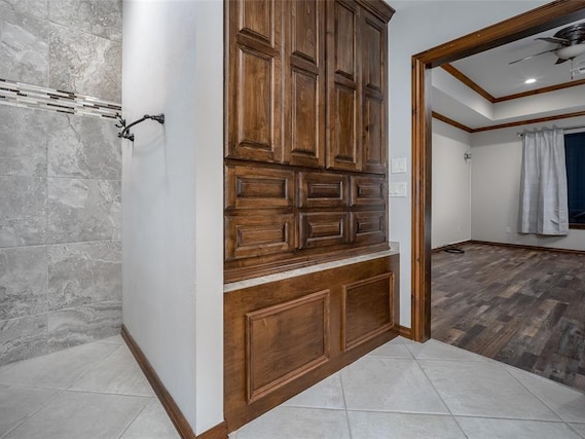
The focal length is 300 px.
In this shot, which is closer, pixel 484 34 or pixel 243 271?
pixel 243 271

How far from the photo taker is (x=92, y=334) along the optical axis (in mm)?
2101

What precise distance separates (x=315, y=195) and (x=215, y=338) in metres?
0.94

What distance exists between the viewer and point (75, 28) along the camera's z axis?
6.60 ft

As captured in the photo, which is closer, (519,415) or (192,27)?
(192,27)

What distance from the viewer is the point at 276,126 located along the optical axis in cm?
150

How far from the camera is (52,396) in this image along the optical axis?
1491 mm

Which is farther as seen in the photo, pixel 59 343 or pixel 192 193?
pixel 59 343

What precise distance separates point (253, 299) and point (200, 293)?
29 cm

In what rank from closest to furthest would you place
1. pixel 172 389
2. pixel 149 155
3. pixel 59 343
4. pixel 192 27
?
pixel 192 27
pixel 172 389
pixel 149 155
pixel 59 343

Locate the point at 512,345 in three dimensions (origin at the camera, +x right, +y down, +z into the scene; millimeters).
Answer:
(1579, 912, 2199)

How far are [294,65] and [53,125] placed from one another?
1669 millimetres

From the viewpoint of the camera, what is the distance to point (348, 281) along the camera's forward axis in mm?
1857

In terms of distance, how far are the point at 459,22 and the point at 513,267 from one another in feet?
13.8

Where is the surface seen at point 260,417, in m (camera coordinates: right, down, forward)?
(-0.15, 0.94, 1.39)

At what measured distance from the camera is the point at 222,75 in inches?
48.4

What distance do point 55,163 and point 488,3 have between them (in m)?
2.95

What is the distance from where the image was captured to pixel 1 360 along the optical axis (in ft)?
5.79

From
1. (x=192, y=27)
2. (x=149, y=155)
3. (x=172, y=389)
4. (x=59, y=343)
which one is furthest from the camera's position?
(x=59, y=343)

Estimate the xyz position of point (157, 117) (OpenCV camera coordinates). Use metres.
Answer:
(-0.66, -0.50, 1.42)

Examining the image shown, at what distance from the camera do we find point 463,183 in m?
7.02

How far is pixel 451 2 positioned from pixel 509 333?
246 centimetres

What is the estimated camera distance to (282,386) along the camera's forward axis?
4.88 ft
